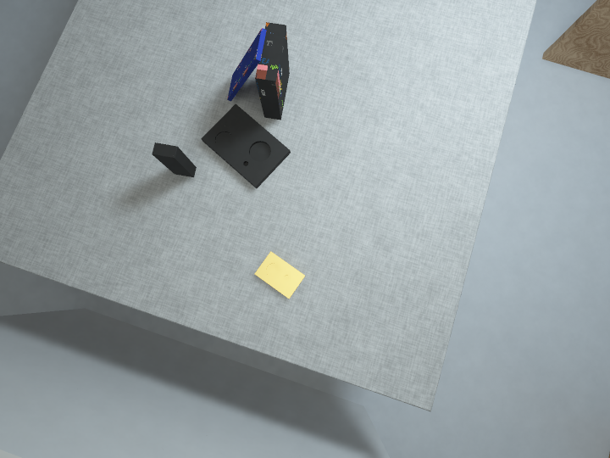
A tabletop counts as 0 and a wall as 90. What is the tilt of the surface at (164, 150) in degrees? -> 0
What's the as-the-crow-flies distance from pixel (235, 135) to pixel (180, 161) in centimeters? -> 16
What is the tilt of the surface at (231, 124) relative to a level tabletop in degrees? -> 0
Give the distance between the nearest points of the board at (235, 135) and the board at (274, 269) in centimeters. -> 15
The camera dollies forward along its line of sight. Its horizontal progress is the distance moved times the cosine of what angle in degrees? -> 81
